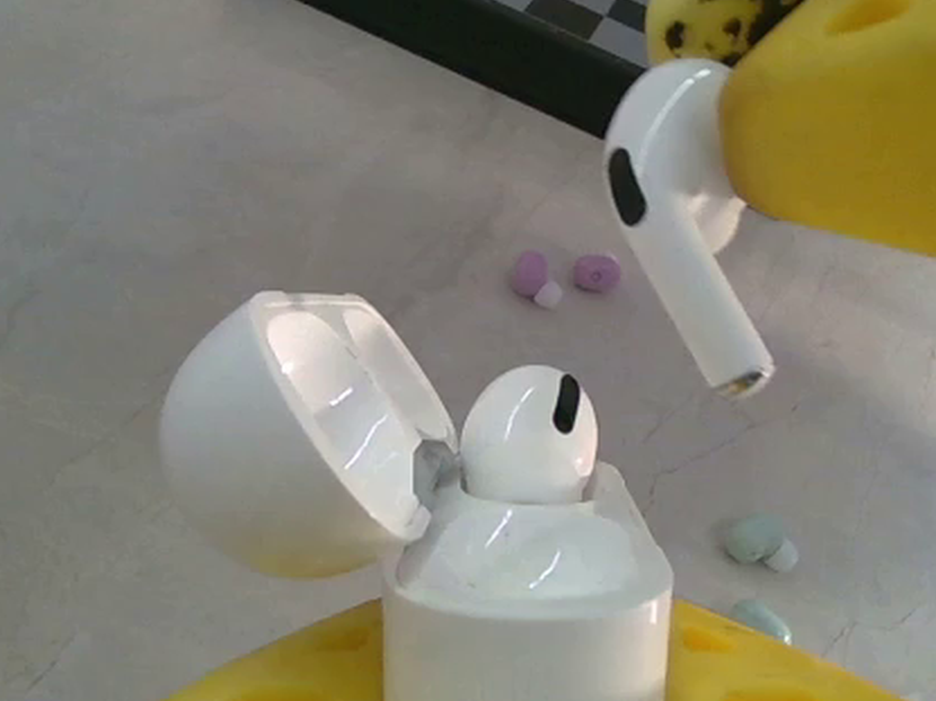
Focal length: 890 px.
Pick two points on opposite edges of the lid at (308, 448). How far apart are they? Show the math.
Real size: about 1.9 cm
Endpoints: (226, 320), (377, 555)
Size in the image = sqrt((377 - 226)^2 + (555 - 320)^2) = 279 px
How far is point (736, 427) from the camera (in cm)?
36.8
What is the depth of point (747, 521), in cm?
32.1
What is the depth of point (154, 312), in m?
0.317
